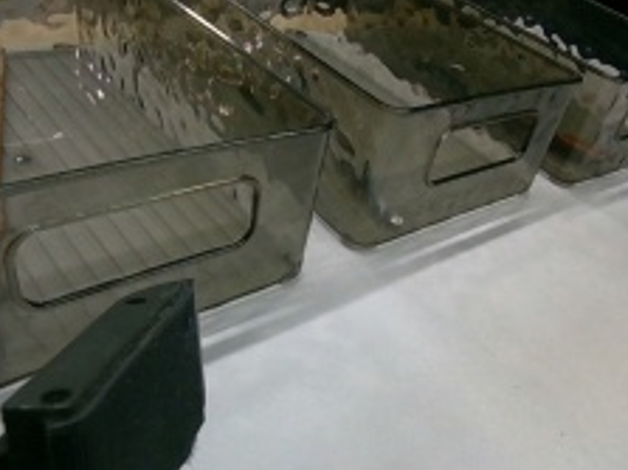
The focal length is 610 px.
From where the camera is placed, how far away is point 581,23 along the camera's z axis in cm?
50.7

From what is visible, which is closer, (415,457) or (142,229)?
(415,457)

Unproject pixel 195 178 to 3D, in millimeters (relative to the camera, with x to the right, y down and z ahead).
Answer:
(-38, -18, 206)

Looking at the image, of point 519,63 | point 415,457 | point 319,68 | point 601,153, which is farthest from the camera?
point 601,153

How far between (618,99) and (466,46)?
3.98 inches

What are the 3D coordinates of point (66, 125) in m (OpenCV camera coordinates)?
(-0.130, -0.058, 0.344)

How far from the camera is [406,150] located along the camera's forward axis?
27.0 cm

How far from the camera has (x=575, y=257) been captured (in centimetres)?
32.8

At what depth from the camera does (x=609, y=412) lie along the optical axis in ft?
0.779

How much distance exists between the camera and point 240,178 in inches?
8.59

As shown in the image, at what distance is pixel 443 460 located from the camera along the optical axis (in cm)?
20.8

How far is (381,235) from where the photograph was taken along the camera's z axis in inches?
11.71

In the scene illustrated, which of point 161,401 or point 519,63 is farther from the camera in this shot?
point 519,63

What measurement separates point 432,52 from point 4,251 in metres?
0.321

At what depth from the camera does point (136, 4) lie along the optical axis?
1.109ft

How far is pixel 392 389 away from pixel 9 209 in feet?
0.466

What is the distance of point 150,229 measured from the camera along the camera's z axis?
0.282 meters

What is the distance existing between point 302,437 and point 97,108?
240 millimetres

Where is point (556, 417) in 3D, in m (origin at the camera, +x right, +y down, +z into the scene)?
(0.097, 0.073, 0.232)

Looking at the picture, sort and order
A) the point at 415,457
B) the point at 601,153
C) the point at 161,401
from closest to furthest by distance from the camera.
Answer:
the point at 161,401 → the point at 415,457 → the point at 601,153

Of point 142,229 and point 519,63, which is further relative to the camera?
point 519,63

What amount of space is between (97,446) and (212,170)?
0.147 m

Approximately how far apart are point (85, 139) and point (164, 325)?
272mm
